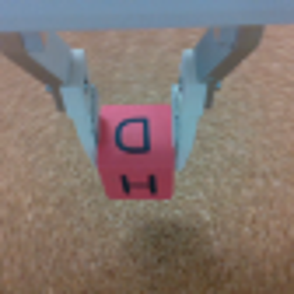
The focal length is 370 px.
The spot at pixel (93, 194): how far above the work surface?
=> 0 cm
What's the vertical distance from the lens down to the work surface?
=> 24 cm
